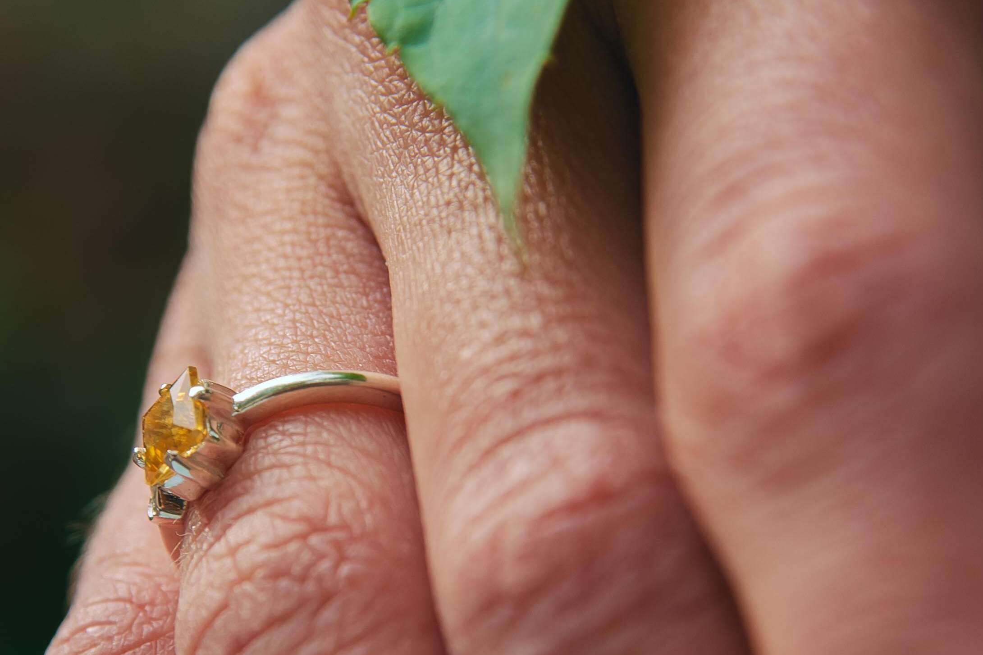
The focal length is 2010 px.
How far does the blurred shiny jewelry at (224, 426) lie from the point of view of this shot? A rough figure will do.
=> 139 millimeters
If I drew a straight line from the blurred shiny jewelry at (224, 426) to the citrine gemstone at (171, 426), how long would it be? A rough figure will do.
=> 4 millimeters
